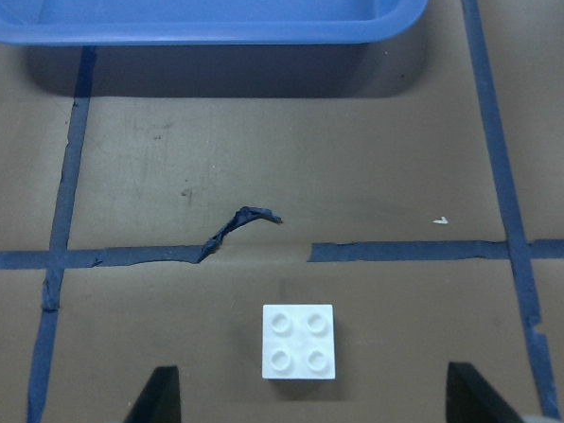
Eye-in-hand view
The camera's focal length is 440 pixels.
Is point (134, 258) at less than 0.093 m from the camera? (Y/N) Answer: N
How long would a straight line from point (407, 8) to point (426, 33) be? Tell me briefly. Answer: In the real scene, point (407, 8) and point (426, 33) are separated by 0.041 m, point to point.
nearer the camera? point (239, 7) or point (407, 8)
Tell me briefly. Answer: The nearer to the camera, of point (239, 7) and point (407, 8), is point (407, 8).
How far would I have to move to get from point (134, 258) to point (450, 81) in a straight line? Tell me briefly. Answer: The distance from point (134, 258) to point (450, 81) is 0.204 m.
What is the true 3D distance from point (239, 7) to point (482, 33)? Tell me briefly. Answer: Straight-line distance, point (239, 7) to point (482, 33): 0.151 m.
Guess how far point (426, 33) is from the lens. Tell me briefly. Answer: From where the picture was taken, point (426, 33) is about 0.270 m away.
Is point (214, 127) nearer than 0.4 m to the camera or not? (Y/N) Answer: Y
